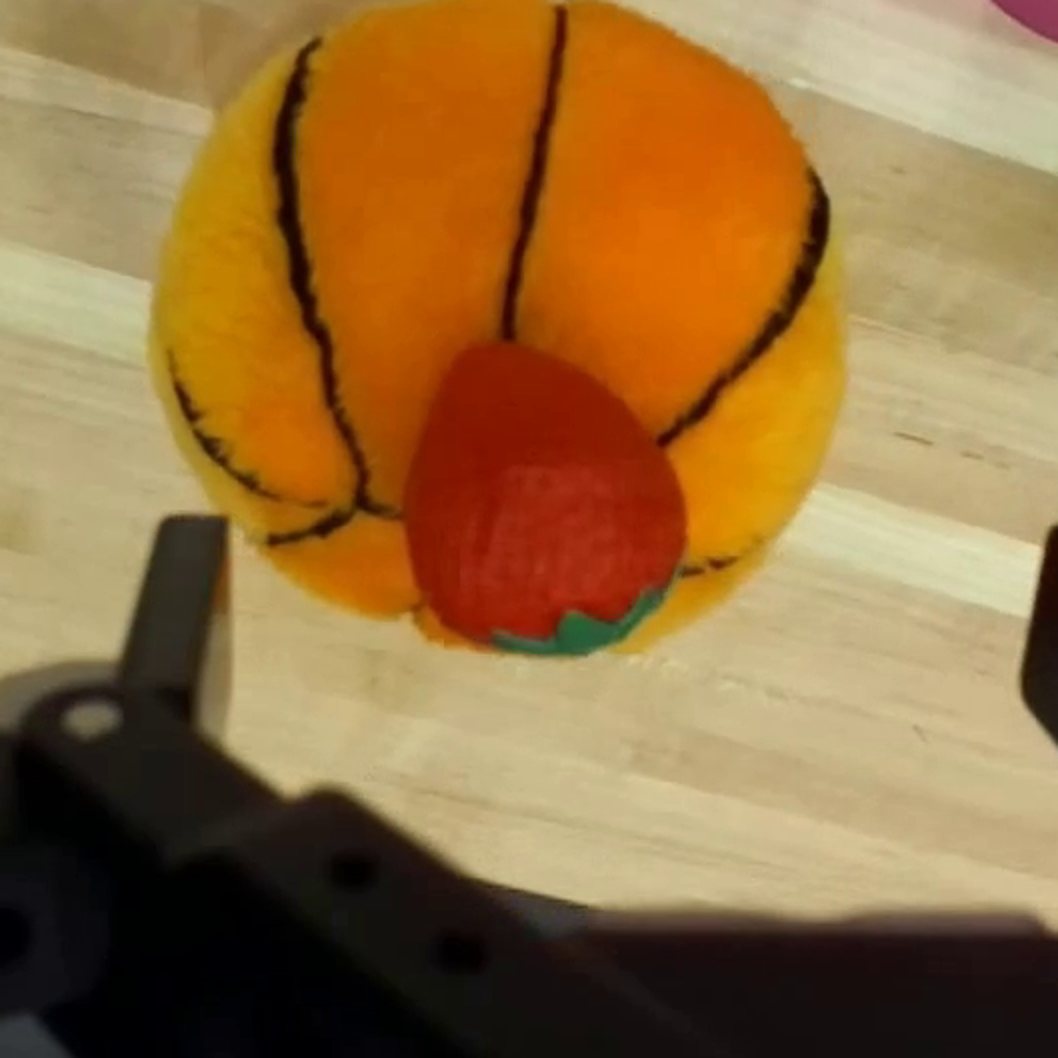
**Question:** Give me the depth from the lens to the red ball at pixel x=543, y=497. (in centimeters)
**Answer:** The depth is 21.5cm.

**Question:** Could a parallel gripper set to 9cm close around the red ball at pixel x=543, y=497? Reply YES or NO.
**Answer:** YES

